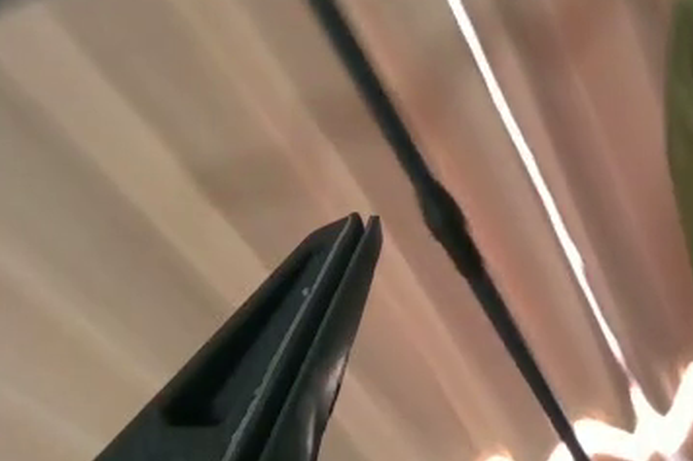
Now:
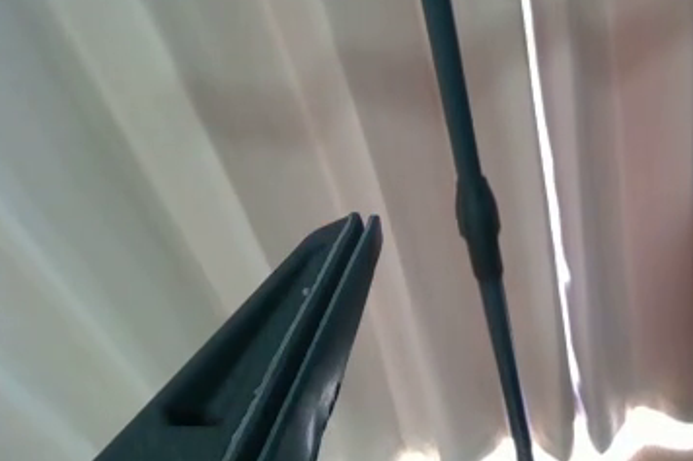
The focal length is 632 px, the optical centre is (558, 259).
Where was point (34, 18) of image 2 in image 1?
[52, 146]
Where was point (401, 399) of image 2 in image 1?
[460, 406]
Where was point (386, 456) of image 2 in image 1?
out of view
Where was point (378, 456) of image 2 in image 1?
out of view
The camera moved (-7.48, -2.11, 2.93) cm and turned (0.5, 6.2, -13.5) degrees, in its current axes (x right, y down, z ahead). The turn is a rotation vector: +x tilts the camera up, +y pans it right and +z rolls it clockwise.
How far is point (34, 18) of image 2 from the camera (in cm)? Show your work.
Same point in image 1: (52, 146)
Lens distortion: too large to triangulate
Depth ≈ 51.8 cm
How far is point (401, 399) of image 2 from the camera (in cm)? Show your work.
Same point in image 1: (460, 406)
Lens distortion: small
Without the rotation = (460, 406) rotated by (-0.5, -6.2, 13.5) degrees = (355, 380)
Shift in x = 355 - 401 = -46 px
Pixels from centre = 355 - 558 = -203 px
Depth = (focal length × move right - pixels from centre × move ahead) / shift = (632 × (-7.48) - (-203) × 2.93) / (-46) = (-4727.36 - (-594.79)) / (-46) = -4132.57 / (-46) = 89.8 cm
